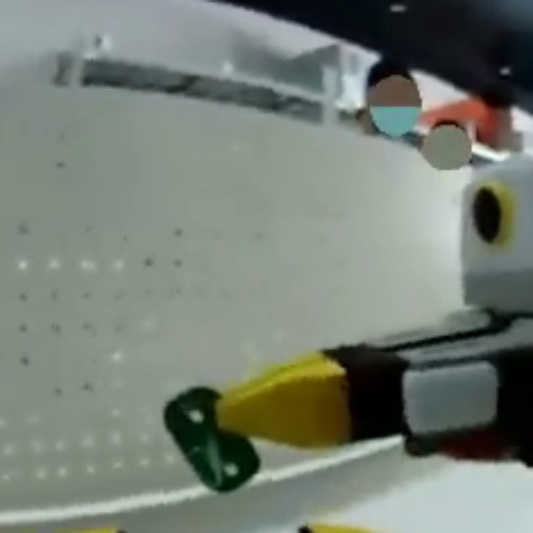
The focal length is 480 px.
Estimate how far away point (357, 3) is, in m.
2.69
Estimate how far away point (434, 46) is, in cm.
309.3
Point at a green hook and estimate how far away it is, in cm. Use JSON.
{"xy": [205, 438], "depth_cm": 16.8}
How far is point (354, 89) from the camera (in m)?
2.85
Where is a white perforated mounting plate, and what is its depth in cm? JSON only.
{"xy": [87, 316], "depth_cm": 38.1}
